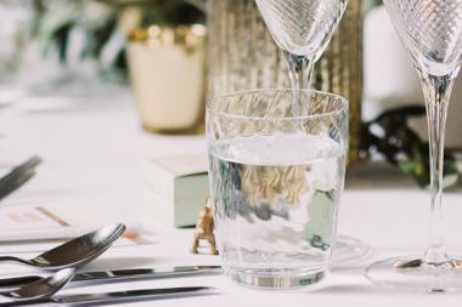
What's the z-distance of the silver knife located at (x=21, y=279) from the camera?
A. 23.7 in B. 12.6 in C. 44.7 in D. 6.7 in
C
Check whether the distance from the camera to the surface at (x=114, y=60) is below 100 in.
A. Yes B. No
A
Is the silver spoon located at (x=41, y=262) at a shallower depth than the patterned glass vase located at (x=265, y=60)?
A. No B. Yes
B
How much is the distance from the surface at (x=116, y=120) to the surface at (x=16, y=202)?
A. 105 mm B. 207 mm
B
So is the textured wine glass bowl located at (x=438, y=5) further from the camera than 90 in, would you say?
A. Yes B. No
B
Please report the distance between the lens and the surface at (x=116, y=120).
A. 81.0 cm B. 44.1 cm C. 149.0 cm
C
